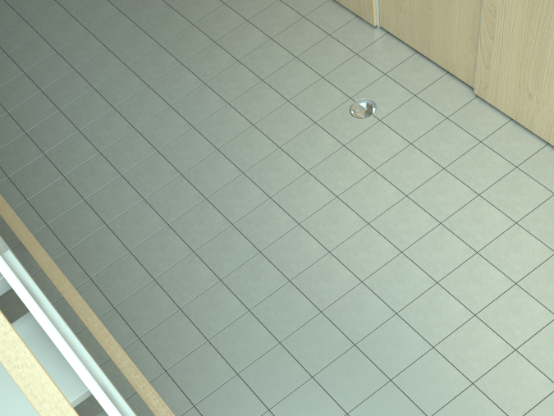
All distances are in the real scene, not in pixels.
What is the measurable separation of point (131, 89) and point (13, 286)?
4.52 metres

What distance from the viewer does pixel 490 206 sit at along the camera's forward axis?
182 inches

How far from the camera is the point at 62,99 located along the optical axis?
608 cm

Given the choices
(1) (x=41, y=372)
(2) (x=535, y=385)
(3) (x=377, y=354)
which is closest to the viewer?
(1) (x=41, y=372)

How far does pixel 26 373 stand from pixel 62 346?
0.31m

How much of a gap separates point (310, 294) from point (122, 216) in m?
1.55

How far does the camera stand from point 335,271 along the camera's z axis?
449cm

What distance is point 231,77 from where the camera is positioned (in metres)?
5.89

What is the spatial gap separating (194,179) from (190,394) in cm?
172

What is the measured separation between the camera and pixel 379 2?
5791 mm

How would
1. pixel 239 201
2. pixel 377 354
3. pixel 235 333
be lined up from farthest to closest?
pixel 239 201 > pixel 235 333 > pixel 377 354

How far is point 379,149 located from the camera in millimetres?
5111

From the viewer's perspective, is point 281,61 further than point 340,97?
Yes

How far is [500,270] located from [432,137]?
119 cm

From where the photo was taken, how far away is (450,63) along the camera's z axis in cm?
542

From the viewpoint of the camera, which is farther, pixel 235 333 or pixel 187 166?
pixel 187 166

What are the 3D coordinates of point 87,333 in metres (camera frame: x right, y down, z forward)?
(-1.22, 0.78, 4.49)

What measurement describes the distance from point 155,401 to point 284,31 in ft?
12.4

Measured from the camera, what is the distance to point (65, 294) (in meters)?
3.60

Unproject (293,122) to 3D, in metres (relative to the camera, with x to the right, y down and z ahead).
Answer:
(0.12, -0.57, 5.44)

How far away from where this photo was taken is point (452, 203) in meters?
4.68

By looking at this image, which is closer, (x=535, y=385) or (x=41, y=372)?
(x=41, y=372)

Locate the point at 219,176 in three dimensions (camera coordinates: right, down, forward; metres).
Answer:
(-0.40, -0.21, 5.22)
